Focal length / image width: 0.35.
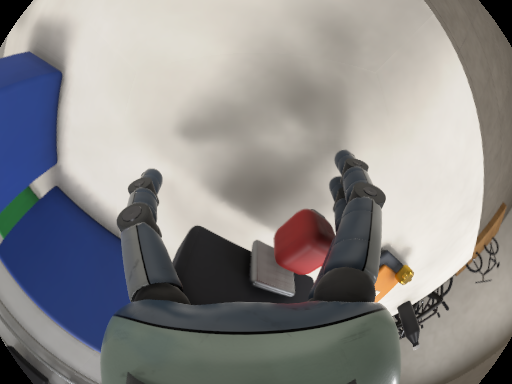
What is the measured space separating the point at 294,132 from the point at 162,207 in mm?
190

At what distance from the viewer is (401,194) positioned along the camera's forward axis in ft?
0.608

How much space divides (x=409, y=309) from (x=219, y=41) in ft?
3.243

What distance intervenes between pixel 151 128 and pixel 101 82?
0.327 feet

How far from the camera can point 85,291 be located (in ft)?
0.513

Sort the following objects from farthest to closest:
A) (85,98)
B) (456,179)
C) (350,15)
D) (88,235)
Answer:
(88,235), (456,179), (85,98), (350,15)

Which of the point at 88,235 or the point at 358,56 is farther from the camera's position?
the point at 88,235

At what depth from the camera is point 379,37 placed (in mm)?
92

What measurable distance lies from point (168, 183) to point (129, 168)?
6.1cm

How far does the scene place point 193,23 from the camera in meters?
0.100

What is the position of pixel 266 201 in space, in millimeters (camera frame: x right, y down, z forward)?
(12, 11, 202)

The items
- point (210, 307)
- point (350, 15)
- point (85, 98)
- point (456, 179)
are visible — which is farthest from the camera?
point (456, 179)

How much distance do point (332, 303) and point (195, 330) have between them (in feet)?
0.101

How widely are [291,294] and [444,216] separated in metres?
0.357

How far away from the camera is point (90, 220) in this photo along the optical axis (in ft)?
0.783

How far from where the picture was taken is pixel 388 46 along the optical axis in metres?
0.095

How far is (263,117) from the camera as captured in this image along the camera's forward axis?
15.1cm

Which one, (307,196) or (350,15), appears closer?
(350,15)

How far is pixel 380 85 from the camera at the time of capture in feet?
0.394

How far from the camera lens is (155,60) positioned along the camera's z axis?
11.8cm

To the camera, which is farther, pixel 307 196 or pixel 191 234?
pixel 307 196

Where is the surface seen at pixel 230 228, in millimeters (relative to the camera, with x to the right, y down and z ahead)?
(-34, 48, 229)

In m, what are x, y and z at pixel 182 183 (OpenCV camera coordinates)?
(-0.086, -0.010, 0.194)
